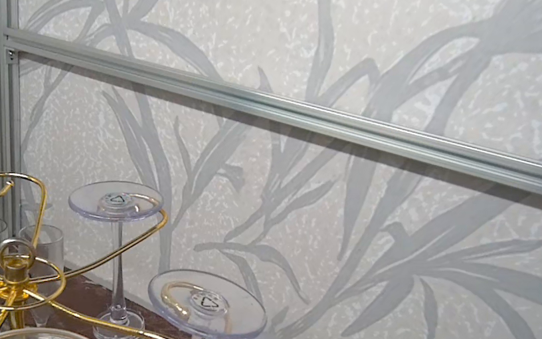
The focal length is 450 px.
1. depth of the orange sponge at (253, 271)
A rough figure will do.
not in view
2. I want to know how far the rack at (10, 275) is from the camera. A rough figure will do.
24 cm
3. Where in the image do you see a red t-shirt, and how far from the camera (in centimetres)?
no red t-shirt in view
